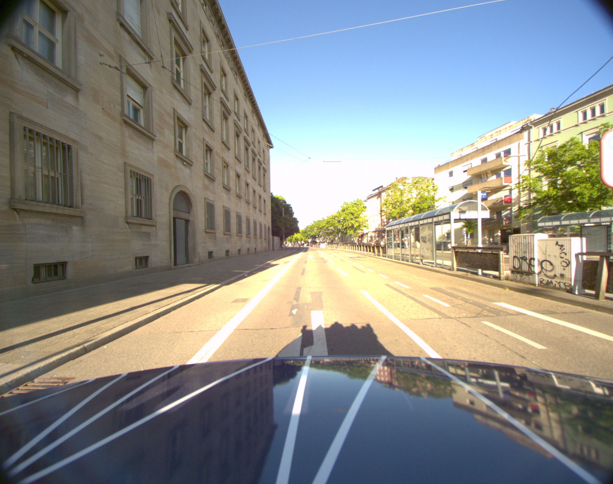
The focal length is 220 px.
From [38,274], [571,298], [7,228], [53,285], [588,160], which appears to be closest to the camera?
[571,298]

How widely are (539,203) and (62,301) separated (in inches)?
1402

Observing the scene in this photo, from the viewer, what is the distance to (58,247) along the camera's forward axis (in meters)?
6.61

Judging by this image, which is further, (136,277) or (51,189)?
(136,277)

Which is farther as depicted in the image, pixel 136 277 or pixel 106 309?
pixel 136 277

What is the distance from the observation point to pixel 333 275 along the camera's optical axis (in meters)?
11.0

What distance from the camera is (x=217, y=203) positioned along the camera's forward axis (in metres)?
17.8

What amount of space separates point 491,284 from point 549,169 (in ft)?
76.9

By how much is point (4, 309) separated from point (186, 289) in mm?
3898

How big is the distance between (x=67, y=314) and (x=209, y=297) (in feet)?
10.4

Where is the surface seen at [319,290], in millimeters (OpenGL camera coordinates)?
(435, -1705, -7712)

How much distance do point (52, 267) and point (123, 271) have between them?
244 cm

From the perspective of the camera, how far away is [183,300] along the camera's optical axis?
655 centimetres

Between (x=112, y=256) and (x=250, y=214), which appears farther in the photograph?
(x=250, y=214)

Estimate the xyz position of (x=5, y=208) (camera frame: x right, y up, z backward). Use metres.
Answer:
(-7.34, 0.81, -5.51)

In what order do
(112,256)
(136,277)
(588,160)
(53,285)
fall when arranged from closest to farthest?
1. (53,285)
2. (112,256)
3. (136,277)
4. (588,160)

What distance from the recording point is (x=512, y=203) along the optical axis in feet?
97.6

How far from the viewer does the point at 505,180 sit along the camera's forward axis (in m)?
29.5

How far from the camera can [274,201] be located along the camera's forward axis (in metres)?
55.0

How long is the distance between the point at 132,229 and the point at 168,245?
2407 mm

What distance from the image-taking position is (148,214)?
10256 millimetres

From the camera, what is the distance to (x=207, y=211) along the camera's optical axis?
16.0 meters

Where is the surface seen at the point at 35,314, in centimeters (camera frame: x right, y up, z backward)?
(-616, -165, -507)
